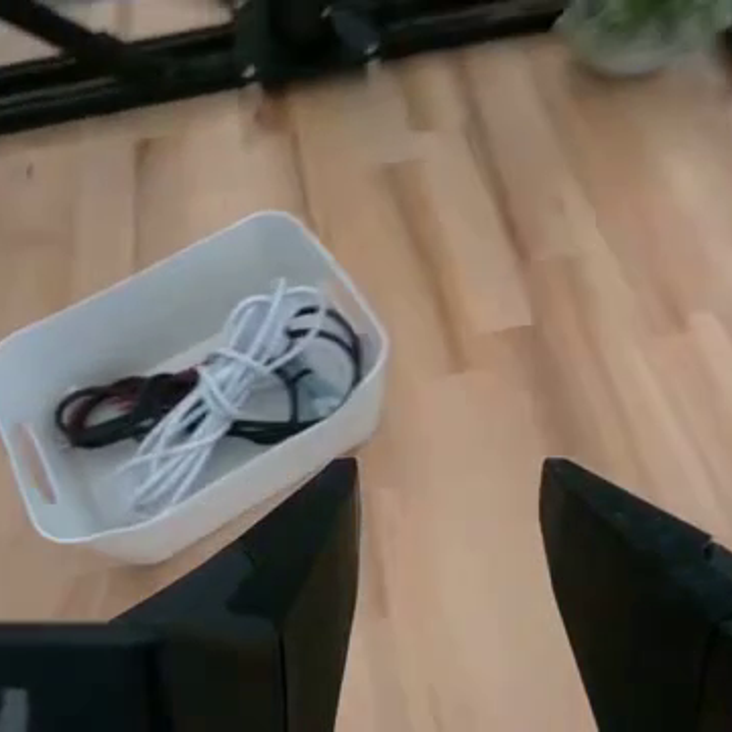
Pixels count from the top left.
Operator: Am I right that the white bin is wider than 9 centimetres? Return JSON.
Robot: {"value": true}
